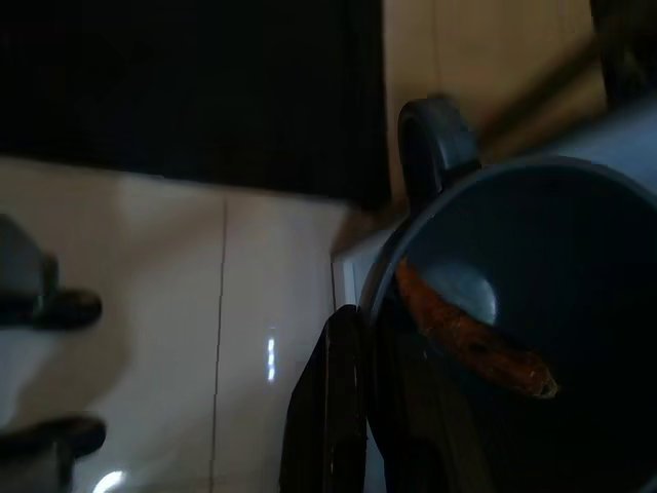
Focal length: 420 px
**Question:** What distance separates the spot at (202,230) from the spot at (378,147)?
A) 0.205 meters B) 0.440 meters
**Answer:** B

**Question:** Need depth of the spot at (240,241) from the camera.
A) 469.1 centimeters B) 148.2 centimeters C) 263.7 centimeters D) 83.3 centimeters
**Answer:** D

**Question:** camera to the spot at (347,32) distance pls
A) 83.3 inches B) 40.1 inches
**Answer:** B

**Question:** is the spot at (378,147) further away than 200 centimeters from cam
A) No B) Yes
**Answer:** A

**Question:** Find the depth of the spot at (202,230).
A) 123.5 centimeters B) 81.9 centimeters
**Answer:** B

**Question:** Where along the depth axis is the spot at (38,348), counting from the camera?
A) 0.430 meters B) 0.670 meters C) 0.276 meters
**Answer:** B

